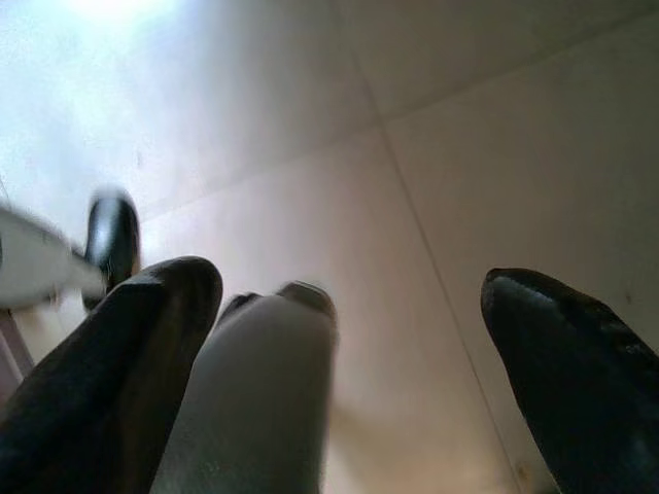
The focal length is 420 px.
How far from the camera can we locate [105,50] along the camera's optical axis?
1.946 ft

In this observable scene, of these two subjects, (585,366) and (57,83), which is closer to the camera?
(585,366)

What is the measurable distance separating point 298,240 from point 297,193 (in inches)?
2.61

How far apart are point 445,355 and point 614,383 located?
1.925 feet

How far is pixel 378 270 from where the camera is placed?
23.72 inches

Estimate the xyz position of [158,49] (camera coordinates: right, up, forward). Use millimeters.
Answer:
(-242, 272, 588)

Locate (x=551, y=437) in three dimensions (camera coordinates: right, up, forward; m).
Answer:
(0.040, -0.035, 0.074)

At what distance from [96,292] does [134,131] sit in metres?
0.235

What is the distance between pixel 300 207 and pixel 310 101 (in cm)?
14.9

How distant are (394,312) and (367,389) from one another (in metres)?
0.126

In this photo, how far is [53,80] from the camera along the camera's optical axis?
1.974ft

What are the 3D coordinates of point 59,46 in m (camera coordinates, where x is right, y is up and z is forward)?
(-0.388, 0.280, 0.597)

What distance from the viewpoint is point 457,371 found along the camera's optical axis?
0.616m

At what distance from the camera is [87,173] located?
61.2 cm

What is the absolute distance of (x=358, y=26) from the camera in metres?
0.575

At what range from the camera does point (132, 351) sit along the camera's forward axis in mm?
60

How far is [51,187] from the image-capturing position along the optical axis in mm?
620

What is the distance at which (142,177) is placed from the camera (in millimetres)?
607

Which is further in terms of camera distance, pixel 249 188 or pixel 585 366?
pixel 249 188
